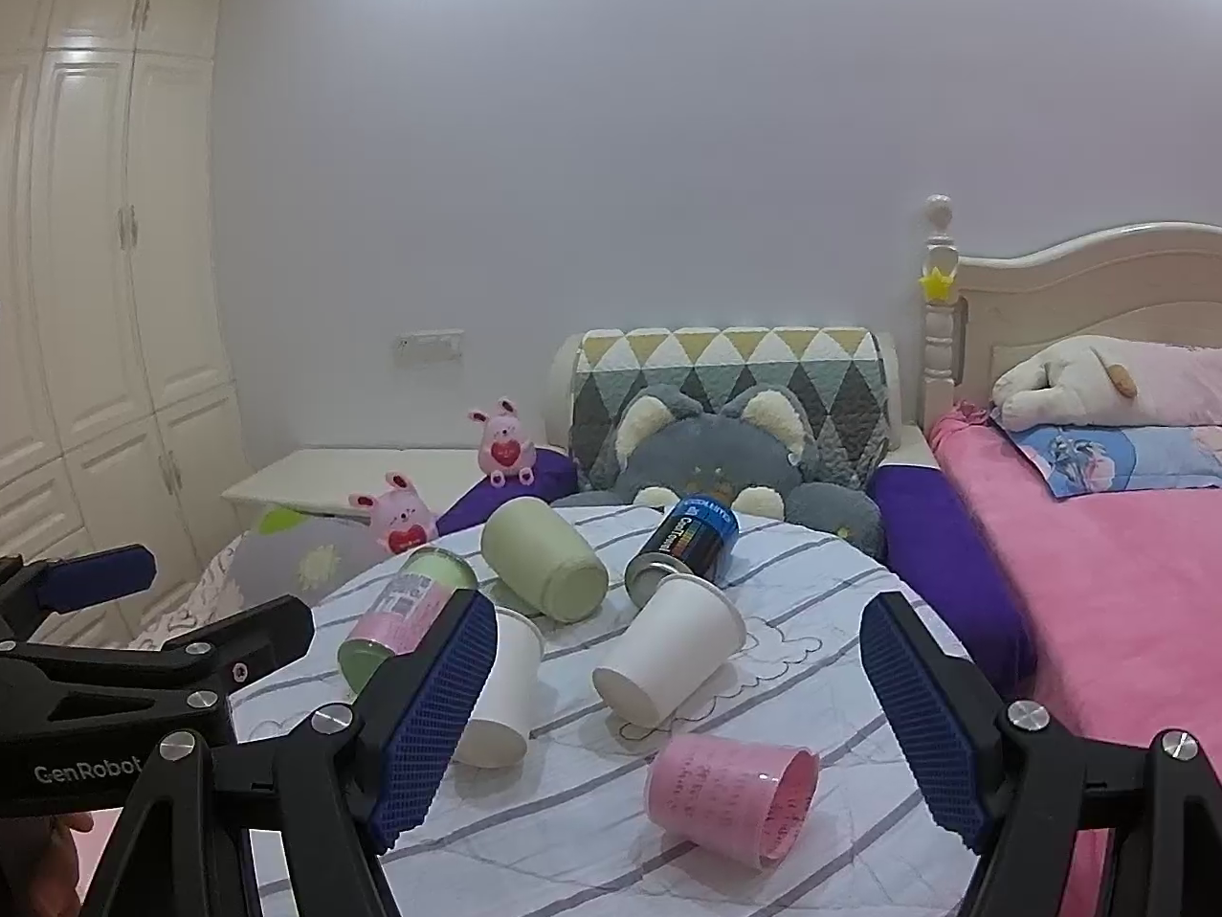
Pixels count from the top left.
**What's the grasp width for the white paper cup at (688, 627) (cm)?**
5.6

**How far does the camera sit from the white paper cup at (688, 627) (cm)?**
34.7

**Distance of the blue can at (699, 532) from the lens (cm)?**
46.0

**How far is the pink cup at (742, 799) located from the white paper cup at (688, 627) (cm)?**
13.3

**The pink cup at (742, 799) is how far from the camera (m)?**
0.224

